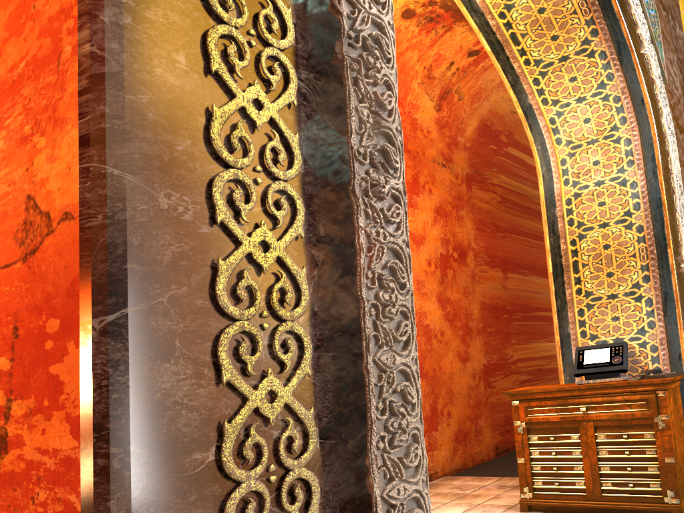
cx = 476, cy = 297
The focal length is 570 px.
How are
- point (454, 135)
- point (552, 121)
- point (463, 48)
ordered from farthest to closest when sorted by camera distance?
1. point (454, 135)
2. point (463, 48)
3. point (552, 121)

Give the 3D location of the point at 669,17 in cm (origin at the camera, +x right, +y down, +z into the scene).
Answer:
(202, -304, 618)

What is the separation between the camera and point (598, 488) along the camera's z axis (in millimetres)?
4553

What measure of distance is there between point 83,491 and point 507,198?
8.61 metres

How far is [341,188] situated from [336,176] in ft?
0.12

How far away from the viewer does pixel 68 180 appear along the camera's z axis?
3.57 feet

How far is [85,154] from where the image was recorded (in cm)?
106

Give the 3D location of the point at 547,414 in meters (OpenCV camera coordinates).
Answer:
(0.59, 0.99, 4.82)

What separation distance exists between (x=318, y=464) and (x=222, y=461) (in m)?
0.27

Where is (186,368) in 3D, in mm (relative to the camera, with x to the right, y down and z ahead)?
(-579, 141, 1128)

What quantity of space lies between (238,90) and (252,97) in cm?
4

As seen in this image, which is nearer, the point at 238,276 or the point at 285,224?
the point at 238,276

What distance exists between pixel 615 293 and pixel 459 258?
3270 mm

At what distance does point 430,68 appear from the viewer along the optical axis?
7.09 m

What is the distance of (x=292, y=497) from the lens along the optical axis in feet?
4.25

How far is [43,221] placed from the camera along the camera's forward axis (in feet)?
3.73

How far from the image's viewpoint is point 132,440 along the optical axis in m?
1.03

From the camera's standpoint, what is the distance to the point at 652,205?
4861 millimetres

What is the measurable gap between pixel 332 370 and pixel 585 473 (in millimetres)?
3631

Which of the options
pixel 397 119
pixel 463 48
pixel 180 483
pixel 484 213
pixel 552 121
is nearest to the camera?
pixel 180 483

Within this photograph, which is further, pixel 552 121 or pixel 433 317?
pixel 433 317

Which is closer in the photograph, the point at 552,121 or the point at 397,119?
the point at 397,119

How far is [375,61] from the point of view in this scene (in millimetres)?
1592
